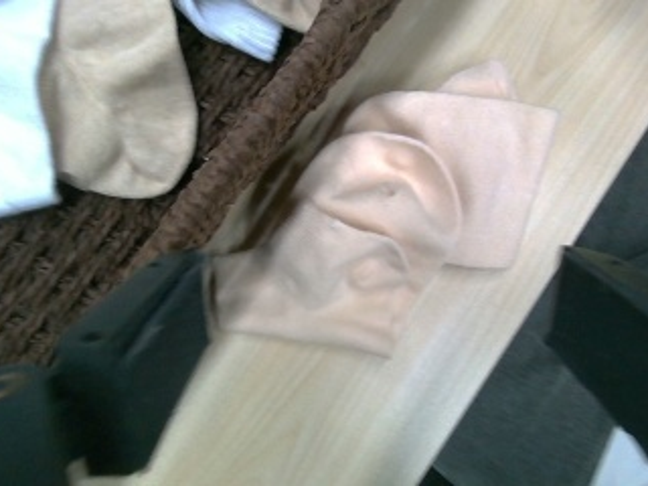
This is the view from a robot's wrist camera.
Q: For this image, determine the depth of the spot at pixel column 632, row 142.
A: around 24.4 cm
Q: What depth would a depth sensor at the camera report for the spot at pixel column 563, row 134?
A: around 23.7 cm
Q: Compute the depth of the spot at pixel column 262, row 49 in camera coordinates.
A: around 19.4 cm
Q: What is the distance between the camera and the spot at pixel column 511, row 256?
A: around 22.2 cm
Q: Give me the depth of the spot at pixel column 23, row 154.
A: around 17.5 cm
